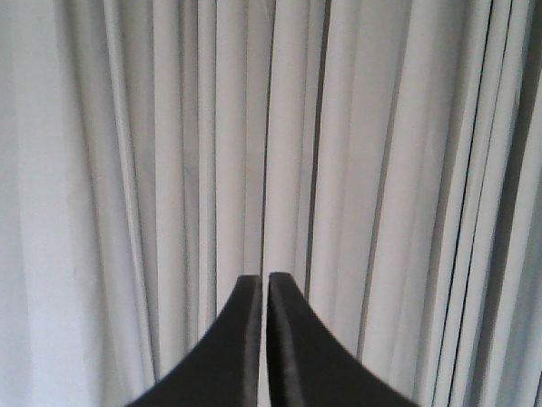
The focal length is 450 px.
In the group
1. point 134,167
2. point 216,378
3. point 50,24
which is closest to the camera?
point 216,378

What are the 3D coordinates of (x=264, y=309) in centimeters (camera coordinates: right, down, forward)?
(-0.8, 12.6, 53.8)

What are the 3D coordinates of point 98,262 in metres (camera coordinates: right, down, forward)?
(-0.368, 0.125, 0.960)

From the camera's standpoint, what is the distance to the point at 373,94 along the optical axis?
3.024ft

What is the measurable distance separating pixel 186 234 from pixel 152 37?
1.405ft

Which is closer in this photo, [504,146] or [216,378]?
[216,378]

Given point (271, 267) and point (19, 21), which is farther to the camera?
point (271, 267)

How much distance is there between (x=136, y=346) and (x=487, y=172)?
2.859 ft

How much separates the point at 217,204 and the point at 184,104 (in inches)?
8.78

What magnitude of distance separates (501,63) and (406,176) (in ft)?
0.890

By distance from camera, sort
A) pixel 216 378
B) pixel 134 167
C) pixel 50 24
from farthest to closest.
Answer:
1. pixel 134 167
2. pixel 50 24
3. pixel 216 378

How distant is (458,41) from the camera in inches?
34.41

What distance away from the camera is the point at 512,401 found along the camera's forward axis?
1074mm

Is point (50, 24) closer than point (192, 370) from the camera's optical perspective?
No

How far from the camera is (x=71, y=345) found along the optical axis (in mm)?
950

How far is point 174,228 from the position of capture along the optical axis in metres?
1.000

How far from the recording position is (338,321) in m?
1.075

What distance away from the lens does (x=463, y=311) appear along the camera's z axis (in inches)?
39.55

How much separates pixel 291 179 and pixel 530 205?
48.3cm

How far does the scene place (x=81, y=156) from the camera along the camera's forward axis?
891 millimetres

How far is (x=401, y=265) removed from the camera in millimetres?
996

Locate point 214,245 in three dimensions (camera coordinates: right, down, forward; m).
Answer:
(-0.127, 0.095, 1.009)

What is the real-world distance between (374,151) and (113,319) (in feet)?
2.260
